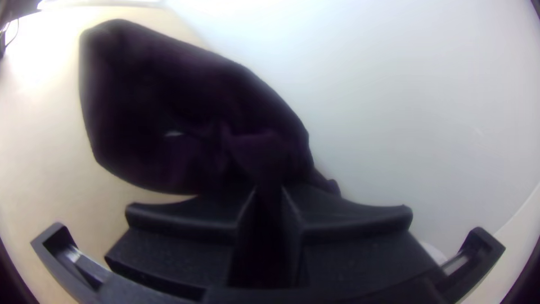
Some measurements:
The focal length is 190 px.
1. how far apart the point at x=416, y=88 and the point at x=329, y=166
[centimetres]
31.7 centimetres
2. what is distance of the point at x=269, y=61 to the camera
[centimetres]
54.3 centimetres
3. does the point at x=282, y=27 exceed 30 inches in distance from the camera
No
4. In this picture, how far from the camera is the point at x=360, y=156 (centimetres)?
46.8 centimetres
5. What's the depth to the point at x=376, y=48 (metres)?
0.383 metres
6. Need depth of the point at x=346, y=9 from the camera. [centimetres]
39.0 centimetres
